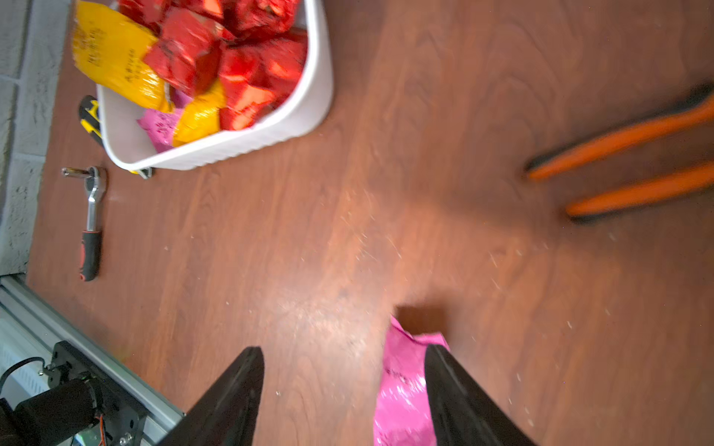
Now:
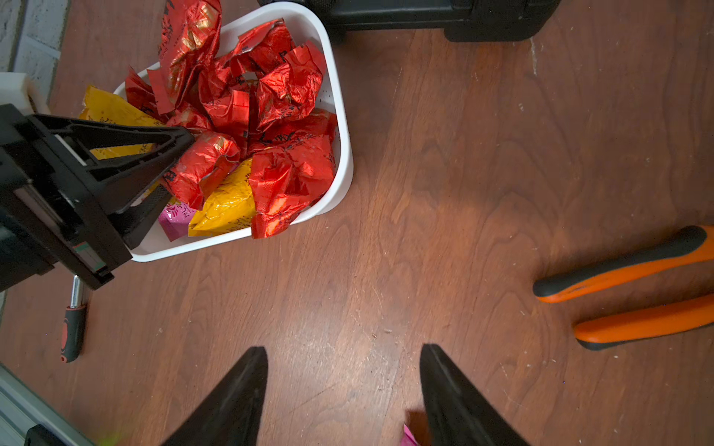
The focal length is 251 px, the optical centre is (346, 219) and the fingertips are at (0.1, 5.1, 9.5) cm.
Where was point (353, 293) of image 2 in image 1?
[344, 196]
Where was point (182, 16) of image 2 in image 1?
out of view
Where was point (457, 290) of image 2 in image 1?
[447, 183]
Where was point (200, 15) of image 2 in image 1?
out of view
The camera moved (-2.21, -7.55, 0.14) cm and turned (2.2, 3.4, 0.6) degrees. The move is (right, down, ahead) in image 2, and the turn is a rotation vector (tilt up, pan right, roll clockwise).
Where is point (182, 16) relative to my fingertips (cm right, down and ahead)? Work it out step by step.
Same point in image 1: out of view, so can't triangulate
Estimated depth ≈ 18.5 cm
Right of the camera ≈ -12.1 cm
Down from the camera ≈ -14.0 cm
From the fingertips = (right, down, depth) − fingertips = (-12.1, -14.0, 18.5) − (0.1, 5.1, 9.5) = (-12.2, -19.1, 9.0) cm
Would the fingertips close on that exact spot? no
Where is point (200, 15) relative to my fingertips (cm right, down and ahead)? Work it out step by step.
Same point in image 1: out of view, so can't triangulate
Estimated depth ≈ 18.5 cm
Right of the camera ≈ -10.8 cm
Down from the camera ≈ -14.1 cm
From the fingertips = (right, down, depth) − fingertips = (-10.8, -14.1, 18.5) − (0.1, 5.1, 9.5) = (-10.9, -19.2, 9.0) cm
Would the fingertips close on that exact spot? no
